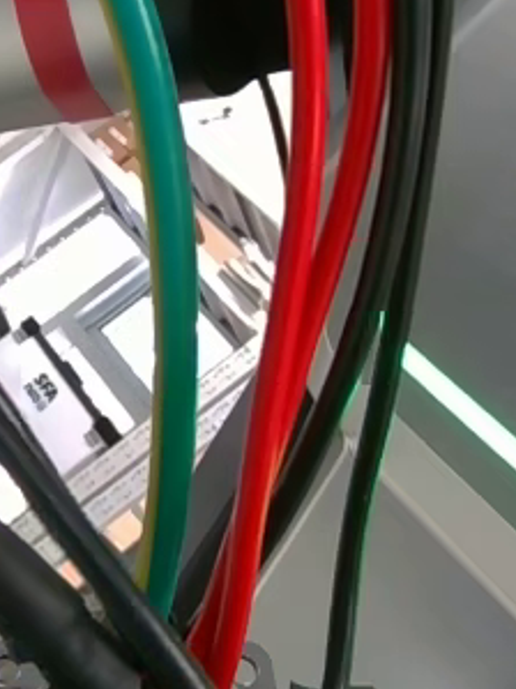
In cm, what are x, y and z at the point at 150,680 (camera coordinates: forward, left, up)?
(8.8, 1.0, -3.2)

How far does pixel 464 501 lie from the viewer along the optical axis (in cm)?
15.0

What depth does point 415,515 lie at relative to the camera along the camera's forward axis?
15.4 centimetres

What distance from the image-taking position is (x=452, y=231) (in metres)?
0.161

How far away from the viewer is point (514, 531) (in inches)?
5.66

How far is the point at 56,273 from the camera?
380.2 centimetres

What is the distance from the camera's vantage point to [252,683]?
11.2 centimetres

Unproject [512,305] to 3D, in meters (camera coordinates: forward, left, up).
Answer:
(0.152, -0.041, 0.007)

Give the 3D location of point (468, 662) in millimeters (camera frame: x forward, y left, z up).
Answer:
(148, -33, -50)

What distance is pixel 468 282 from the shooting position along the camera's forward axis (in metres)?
0.157

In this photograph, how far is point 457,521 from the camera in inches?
5.88

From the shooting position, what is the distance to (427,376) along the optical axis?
155mm

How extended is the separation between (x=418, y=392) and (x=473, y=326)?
0.014 m
